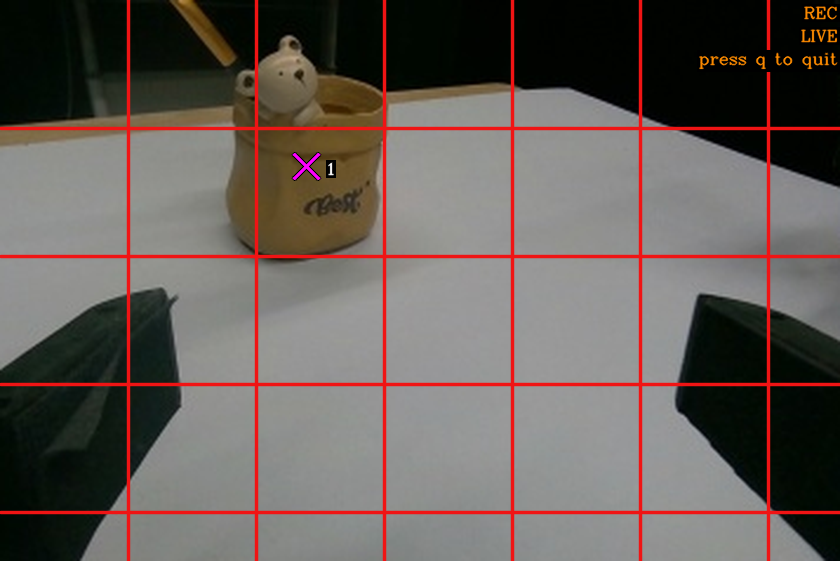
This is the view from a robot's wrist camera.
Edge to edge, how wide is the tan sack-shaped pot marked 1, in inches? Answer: 2.9 in
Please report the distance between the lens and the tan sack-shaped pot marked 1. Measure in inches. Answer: 9.5 in
